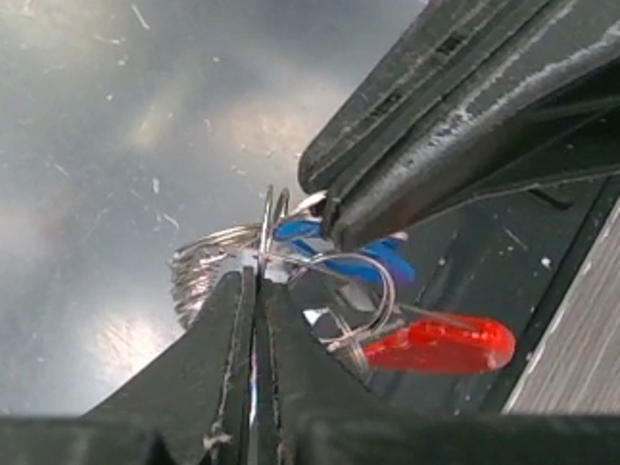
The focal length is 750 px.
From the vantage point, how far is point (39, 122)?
46.7 centimetres

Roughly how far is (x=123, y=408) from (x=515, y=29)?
0.075 m

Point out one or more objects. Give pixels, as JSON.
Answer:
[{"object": "blue-headed key", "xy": [388, 260]}]

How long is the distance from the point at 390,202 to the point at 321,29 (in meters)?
0.383

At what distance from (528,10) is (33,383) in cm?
38.4

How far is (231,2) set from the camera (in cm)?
49.1

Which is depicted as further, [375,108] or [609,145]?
[609,145]

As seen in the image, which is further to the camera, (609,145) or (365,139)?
(609,145)

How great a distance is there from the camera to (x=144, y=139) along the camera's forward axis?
0.463 m

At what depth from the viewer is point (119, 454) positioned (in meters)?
0.036

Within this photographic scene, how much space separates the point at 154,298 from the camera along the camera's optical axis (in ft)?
1.426

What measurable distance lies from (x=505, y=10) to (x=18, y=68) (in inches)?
17.15

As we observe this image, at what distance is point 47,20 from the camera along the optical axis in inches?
19.26

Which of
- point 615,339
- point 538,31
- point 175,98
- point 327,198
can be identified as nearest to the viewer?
point 538,31

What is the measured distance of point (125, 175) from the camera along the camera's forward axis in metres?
0.456

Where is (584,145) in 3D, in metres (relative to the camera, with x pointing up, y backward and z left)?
(0.017, -0.145, -0.052)

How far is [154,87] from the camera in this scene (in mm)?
473

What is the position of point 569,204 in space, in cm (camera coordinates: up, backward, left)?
(1.7, -44.8, -15.1)
